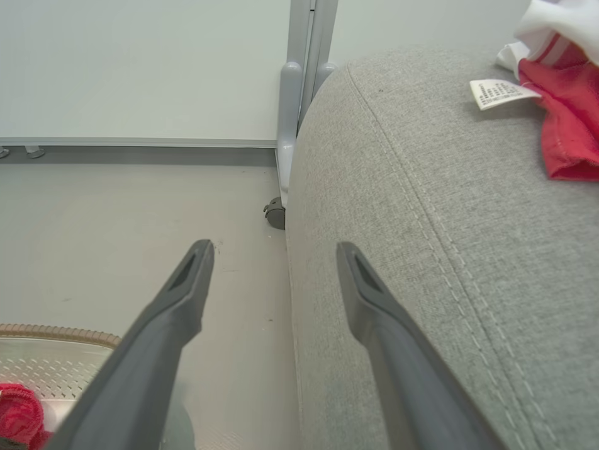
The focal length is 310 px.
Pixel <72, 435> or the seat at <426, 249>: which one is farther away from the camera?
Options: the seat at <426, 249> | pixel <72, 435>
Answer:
the seat at <426, 249>
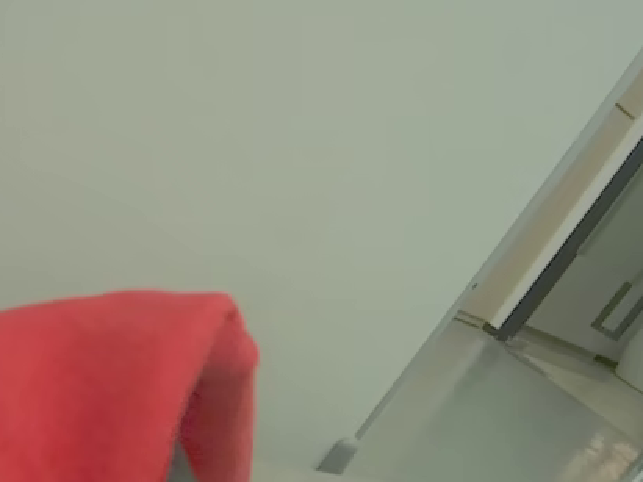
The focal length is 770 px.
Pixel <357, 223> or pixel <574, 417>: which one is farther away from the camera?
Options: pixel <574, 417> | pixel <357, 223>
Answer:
pixel <574, 417>
